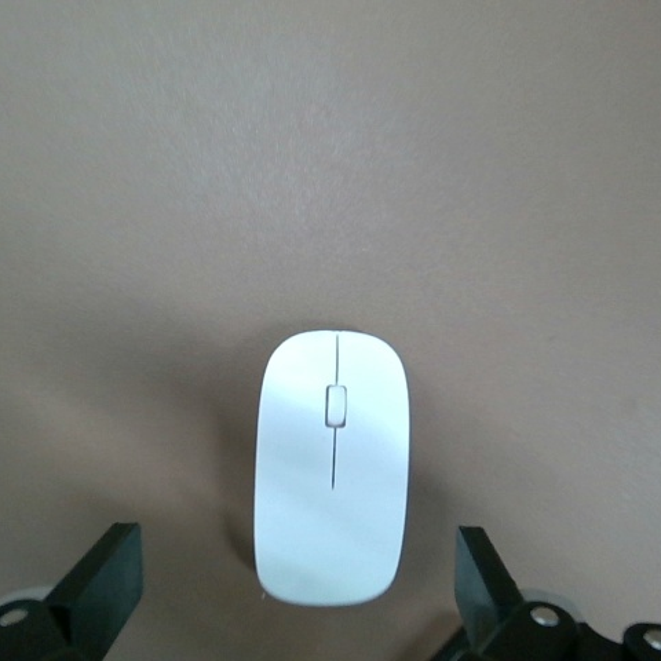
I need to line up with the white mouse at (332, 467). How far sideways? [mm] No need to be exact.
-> 10 mm right
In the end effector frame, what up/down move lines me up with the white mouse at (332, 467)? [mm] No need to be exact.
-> 9 mm up
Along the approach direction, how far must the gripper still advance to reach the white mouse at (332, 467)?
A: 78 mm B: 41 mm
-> B: 41 mm
